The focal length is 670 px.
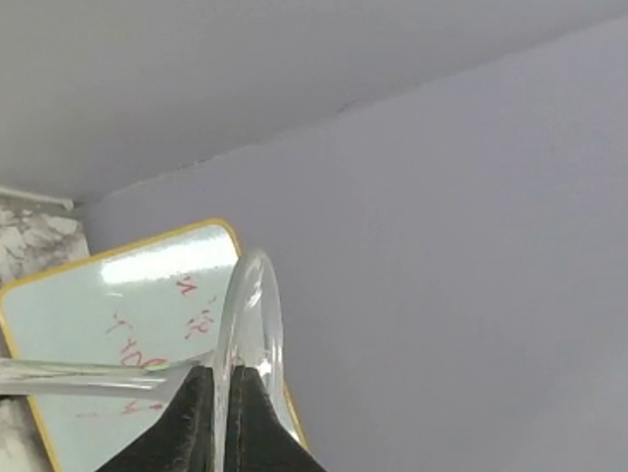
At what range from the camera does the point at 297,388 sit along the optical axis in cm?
89.8

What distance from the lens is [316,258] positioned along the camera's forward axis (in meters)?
0.904

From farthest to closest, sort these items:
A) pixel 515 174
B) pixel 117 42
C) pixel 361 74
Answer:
1. pixel 515 174
2. pixel 361 74
3. pixel 117 42

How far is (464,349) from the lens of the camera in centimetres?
85.1

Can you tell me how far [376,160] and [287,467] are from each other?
32.36 inches

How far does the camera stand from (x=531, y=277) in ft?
2.751

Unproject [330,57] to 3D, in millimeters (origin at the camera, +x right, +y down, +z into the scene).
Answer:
(15, -182, 712)

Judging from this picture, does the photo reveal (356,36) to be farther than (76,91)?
Yes

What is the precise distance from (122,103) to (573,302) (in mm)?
565

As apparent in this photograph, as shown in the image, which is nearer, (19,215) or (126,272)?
(126,272)

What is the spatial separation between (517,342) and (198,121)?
0.468 m

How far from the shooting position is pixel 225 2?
0.534m

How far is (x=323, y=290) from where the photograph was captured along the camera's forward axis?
2.951ft

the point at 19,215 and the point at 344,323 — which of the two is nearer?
the point at 19,215

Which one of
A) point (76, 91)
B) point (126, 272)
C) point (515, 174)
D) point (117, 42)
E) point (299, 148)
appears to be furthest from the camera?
point (299, 148)

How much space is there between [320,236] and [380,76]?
21.9 centimetres

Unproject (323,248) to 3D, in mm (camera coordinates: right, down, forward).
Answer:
(11, 17, 903)

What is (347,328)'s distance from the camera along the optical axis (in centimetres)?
88.8

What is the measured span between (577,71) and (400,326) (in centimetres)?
37.2

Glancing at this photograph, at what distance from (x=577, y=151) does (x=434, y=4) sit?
0.294 metres

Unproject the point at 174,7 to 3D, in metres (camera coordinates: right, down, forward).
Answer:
(-0.107, -0.173, 0.520)

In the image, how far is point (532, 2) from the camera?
2.362 ft

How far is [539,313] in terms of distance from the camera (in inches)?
32.76
